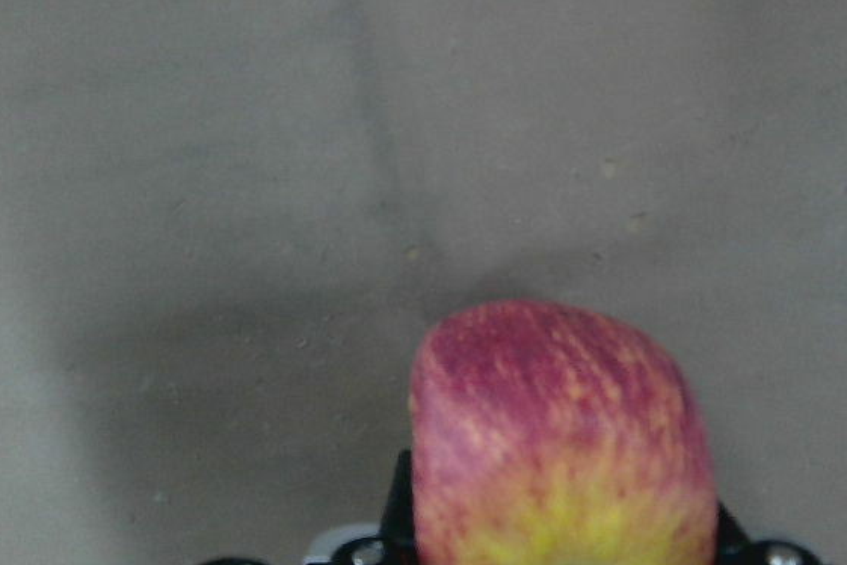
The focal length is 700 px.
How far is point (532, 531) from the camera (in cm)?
10.6
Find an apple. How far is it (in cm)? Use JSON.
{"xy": [565, 494], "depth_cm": 10.6}
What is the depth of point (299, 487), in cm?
17.1
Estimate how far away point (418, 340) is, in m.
0.166
